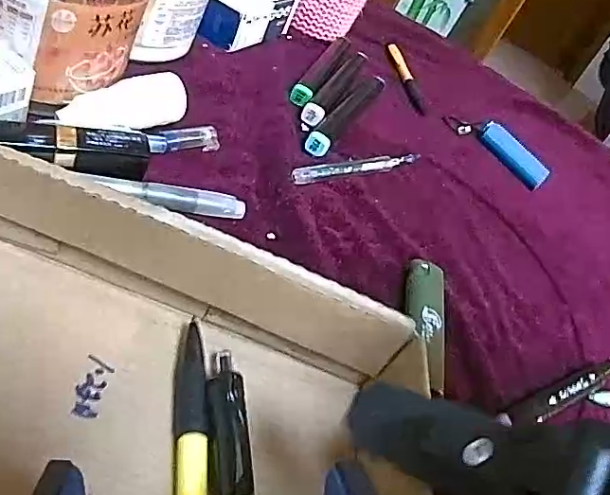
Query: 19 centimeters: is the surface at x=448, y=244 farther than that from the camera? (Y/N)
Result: Y
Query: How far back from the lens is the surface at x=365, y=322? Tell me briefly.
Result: 20.4 centimeters.
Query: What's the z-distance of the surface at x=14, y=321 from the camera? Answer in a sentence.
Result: It's roughly 17.6 centimeters from the lens.
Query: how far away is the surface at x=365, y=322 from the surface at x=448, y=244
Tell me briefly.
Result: Best guess: 15.9 centimeters.
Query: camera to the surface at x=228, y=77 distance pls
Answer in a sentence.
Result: It's roughly 36.6 centimeters from the lens.
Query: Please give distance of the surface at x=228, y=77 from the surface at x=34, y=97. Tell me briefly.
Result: Best guess: 14.5 centimeters.
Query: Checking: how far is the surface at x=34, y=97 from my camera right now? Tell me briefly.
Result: 24.9 centimeters or so.
